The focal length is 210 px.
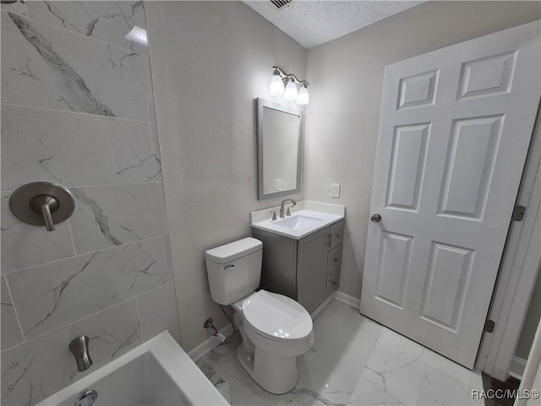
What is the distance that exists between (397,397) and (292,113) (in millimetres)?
2088

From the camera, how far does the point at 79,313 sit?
926mm

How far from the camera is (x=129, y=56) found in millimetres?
953

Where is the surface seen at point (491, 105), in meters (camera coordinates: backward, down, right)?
(-1.12, -0.52, 1.18)

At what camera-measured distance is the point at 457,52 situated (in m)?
1.18

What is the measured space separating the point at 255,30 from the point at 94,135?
1.28 meters

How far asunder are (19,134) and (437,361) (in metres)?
2.51

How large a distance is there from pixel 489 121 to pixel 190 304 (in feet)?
6.68

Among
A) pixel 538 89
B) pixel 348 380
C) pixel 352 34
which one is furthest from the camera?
pixel 352 34

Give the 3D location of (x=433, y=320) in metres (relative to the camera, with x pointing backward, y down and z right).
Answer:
(-1.47, 0.83, 1.14)

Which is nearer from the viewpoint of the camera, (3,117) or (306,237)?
(3,117)

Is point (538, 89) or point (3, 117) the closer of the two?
point (3, 117)

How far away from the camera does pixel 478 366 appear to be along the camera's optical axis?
1.36 meters

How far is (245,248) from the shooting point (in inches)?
56.0

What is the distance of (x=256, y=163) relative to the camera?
5.39 ft

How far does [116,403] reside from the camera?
3.35ft

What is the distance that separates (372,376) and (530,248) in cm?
116

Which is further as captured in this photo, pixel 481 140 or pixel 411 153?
pixel 411 153

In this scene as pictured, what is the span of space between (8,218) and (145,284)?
1.94 ft

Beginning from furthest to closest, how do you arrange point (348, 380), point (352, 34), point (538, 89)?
point (352, 34) → point (348, 380) → point (538, 89)

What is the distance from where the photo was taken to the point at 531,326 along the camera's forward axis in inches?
49.1

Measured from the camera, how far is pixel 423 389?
125 cm

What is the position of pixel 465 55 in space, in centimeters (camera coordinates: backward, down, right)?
(-116, -82, 108)
